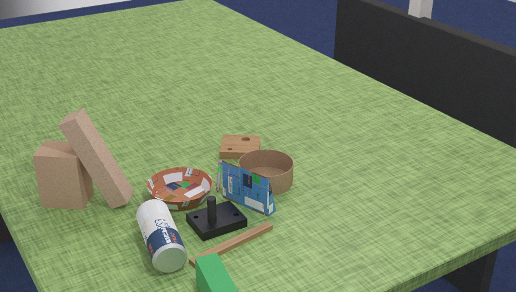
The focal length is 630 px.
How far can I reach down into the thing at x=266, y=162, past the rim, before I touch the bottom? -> About 3.7 centimeters.
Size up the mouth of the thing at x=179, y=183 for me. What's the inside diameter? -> About 11.3 centimeters.
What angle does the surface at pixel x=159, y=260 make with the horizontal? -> About 90°.
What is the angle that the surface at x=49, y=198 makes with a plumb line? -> About 0°.
